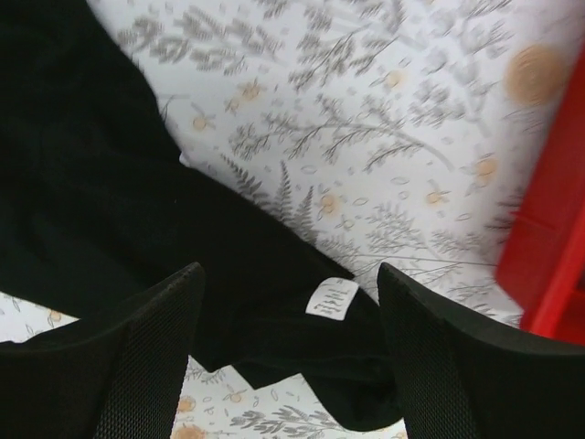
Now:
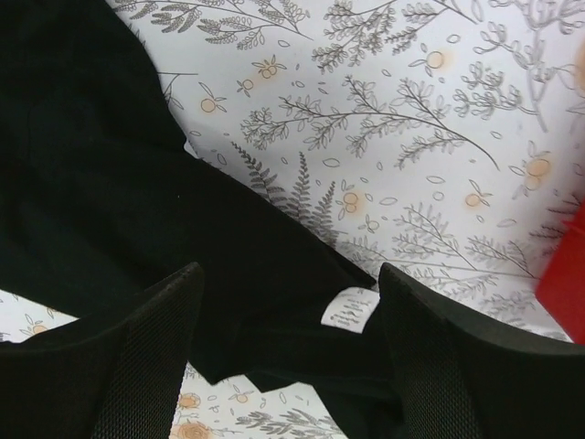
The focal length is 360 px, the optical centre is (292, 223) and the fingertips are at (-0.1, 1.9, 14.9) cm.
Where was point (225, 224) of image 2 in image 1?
[217, 226]
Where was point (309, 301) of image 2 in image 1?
[295, 292]
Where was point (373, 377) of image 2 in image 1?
[354, 358]
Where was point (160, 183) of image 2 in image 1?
[159, 191]
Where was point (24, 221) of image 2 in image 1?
[36, 231]
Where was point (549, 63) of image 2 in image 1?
[484, 80]
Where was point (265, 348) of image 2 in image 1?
[255, 338]
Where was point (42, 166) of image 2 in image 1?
[53, 180]
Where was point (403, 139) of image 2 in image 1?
[369, 147]
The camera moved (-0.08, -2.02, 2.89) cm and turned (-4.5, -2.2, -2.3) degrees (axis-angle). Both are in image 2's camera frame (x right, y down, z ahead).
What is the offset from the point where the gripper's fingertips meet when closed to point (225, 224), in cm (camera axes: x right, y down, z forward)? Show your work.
Match in image 1: (217, 226)
Lens distortion: small
Without the rotation = (217, 226) rotated by (4.5, 2.2, 2.3) degrees = (232, 195)
Parallax in y = 195 - 224 = -29 px
Pixels from centre = 195 - 223 = -28 px
Depth = (focal length * move down - pixels from centre * move ahead) / parallax = (360 * (-2.02) - (-28) * 2.89) / (-29) = (-727.2 - (-80.92)) / (-29) = -646.28 / (-29) = 22.3 cm
Right of the camera = (x - centre x) * depth / focal length = (225 - 292) * 22.3 / 360 = -4.2 cm
Down from the camera = (y - centre y) * depth / focal length = (224 - 223) * 22.3 / 360 = 0.1 cm
From the fingertips = (right, down, depth) - fingertips = (-4.2, 0.1, 22.3) - (-0.1, 1.9, 14.9) = (-4.1, -1.8, 7.4) cm
Between the fingers? no
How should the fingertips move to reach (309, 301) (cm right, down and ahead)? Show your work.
Match in image 1: (295, 292)
Lens distortion: small
Without the rotation = (295, 292) rotated by (4.5, 2.2, 2.3) degrees = (307, 263)
Parallax in y = 263 - 301 = -38 px
Pixels from centre = 263 - 223 = 40 px
Depth = (focal length * move down - pixels from centre * move ahead) / parallax = (360 * (-2.02) - 40 * 2.89) / (-38) = (-727.2 - 115.6) / (-38) = -842.8 / (-38) = 22.2 cm
Right of the camera = (x - centre x) * depth / focal length = (309 - 292) * 22.2 / 360 = 1.0 cm
Down from the camera = (y - centre y) * depth / focal length = (301 - 223) * 22.2 / 360 = 4.8 cm
From the fingertips = (right, down, depth) - fingertips = (1.0, 4.8, 22.2) - (-0.1, 1.9, 14.9) = (1.1, 2.9, 7.3) cm
Between the fingers? no
